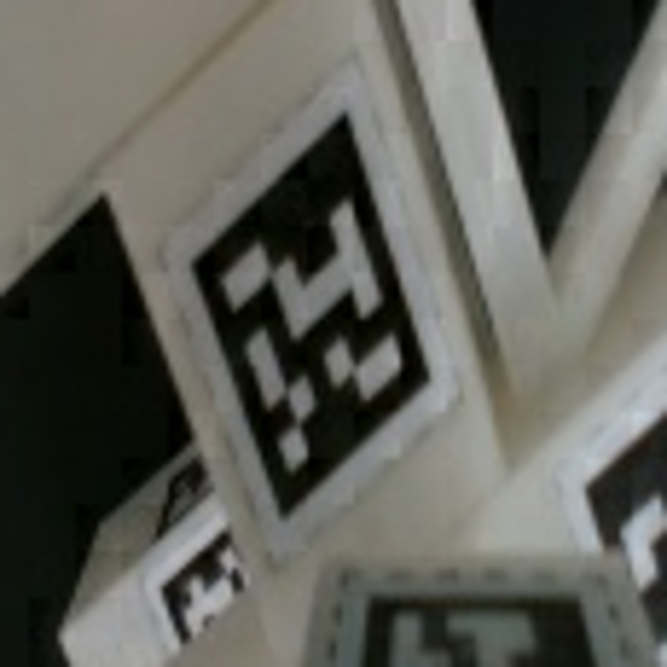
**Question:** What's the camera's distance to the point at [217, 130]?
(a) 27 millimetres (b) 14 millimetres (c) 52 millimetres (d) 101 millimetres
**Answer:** (d) 101 millimetres

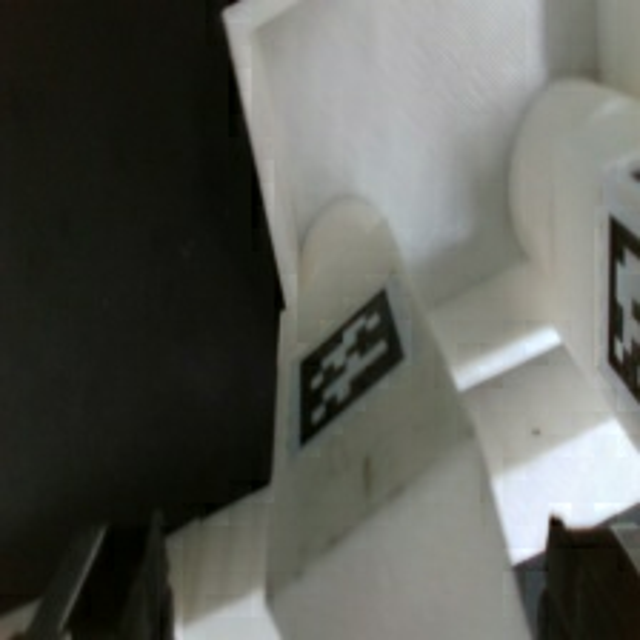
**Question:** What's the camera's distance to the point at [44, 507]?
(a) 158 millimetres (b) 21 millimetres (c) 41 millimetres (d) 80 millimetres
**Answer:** (a) 158 millimetres

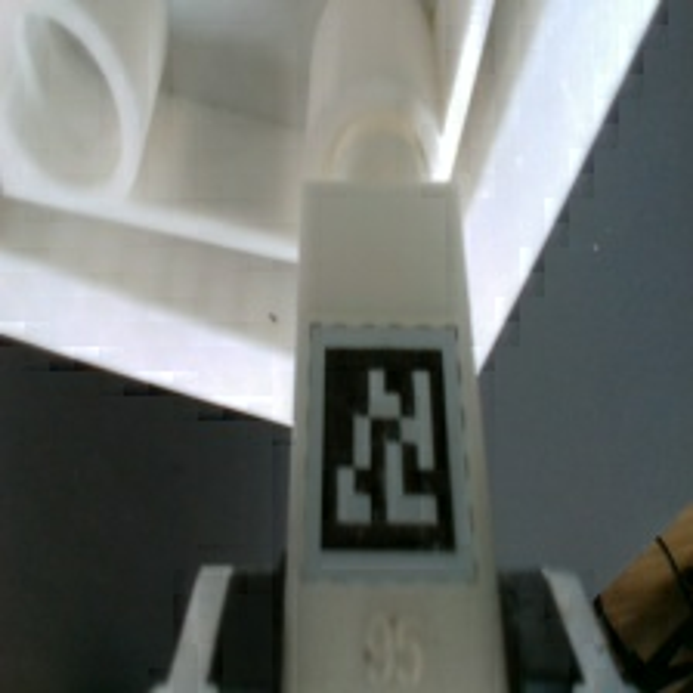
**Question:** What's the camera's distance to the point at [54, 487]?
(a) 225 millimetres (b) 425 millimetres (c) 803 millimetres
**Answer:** (a) 225 millimetres

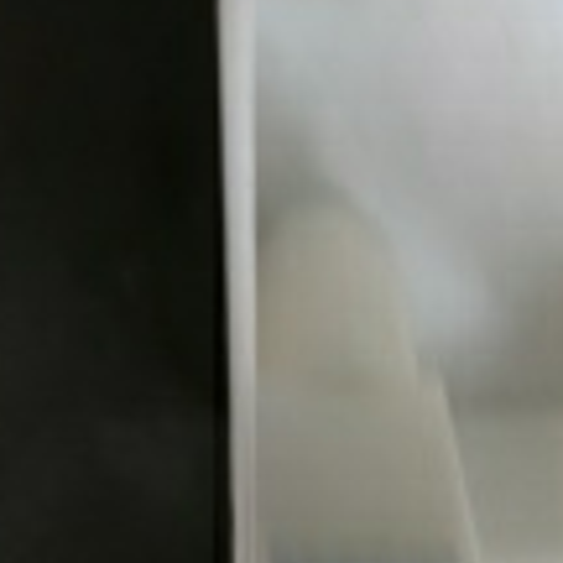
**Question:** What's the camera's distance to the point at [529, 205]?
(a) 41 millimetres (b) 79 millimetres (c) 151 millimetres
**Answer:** (c) 151 millimetres

